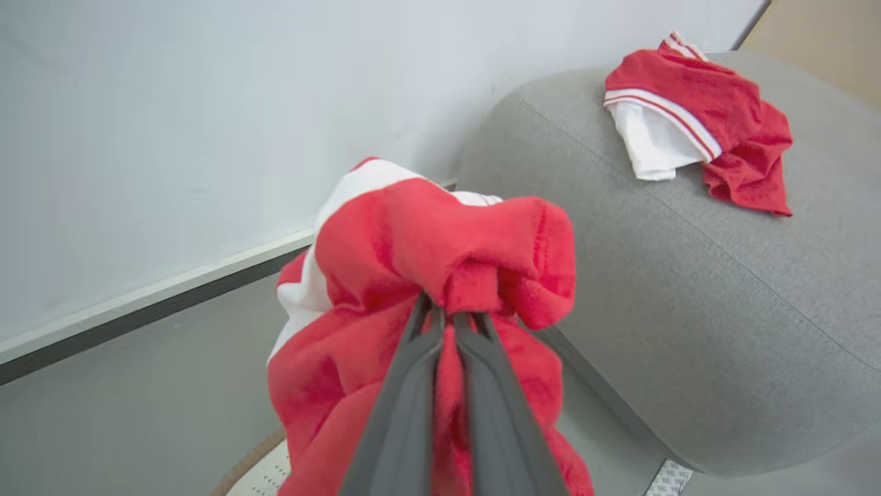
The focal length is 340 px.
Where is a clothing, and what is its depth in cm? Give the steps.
Location: (692, 114)
Edge pixels: (606, 91), (792, 142)
Span in pixels = √((792 - 606)² + (142 - 91)²) = 193 px
Real span ≈ 20.5 cm
Depth = focal length × real span / span in pixels = 340 × 20.5 / 193 = 36.1 cm
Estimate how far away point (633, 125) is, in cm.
35.7
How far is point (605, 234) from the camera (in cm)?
37.8
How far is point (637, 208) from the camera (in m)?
0.356
